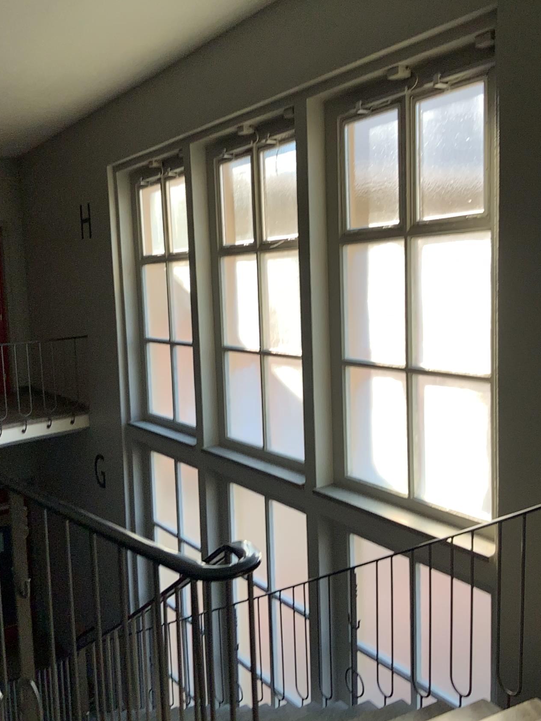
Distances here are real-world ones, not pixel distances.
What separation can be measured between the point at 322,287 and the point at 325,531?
5.74ft

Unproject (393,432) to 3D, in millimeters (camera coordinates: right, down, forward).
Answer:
(794, 463, 4437)

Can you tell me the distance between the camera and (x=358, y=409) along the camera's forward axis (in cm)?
476

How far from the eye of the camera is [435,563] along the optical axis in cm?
398

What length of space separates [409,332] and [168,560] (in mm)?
2934

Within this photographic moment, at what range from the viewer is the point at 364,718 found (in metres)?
3.56

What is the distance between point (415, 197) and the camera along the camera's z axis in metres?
4.11

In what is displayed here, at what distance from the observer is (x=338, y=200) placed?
4724mm

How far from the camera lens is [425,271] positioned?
163 inches

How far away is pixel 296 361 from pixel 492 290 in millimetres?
1886

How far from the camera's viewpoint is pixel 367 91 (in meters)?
4.24

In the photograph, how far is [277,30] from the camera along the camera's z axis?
468cm

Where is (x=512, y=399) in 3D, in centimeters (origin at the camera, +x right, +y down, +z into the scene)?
(119, 19, 336)

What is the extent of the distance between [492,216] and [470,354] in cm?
89

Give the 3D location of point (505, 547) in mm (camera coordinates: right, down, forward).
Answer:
(1173, 933, 3421)

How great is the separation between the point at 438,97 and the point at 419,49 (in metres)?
0.30

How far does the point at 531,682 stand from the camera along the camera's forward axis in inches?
135
